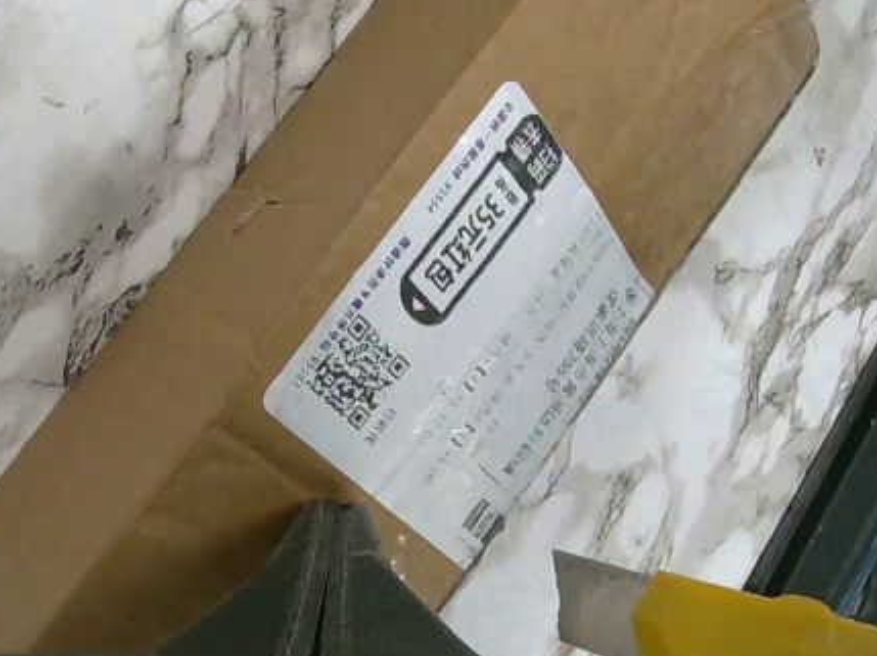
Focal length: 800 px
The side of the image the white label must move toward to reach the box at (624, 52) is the right.
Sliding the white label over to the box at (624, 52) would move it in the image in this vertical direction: up.
